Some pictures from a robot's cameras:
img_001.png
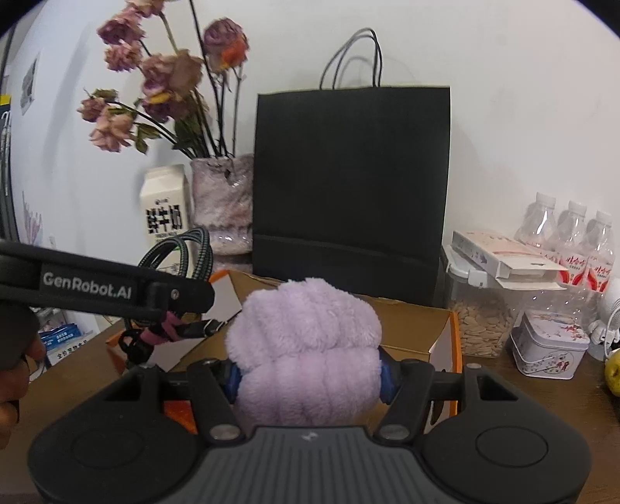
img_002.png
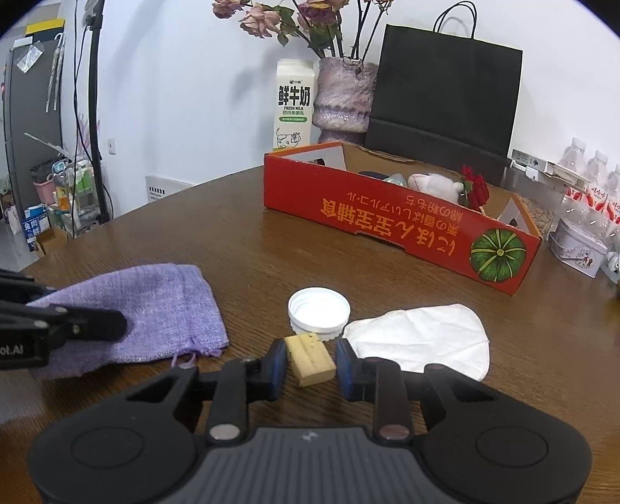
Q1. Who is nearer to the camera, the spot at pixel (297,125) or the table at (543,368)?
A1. table at (543,368)

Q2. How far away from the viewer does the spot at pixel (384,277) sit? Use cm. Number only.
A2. 25.0

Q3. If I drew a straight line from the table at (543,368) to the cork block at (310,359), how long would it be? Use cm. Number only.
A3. 18.8

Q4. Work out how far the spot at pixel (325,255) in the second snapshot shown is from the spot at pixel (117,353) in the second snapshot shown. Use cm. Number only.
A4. 19.7

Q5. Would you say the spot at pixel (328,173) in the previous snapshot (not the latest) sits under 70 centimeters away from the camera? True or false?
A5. True.

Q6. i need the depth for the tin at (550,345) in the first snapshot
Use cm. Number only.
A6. 25.5

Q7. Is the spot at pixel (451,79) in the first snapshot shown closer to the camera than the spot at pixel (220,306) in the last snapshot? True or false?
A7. False.

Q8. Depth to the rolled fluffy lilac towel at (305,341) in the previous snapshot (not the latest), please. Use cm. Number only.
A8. 9.9

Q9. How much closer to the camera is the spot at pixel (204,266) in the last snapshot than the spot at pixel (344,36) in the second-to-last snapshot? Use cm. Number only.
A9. 8.4

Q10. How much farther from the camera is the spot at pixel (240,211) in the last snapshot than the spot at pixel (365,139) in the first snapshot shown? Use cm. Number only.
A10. 5.9

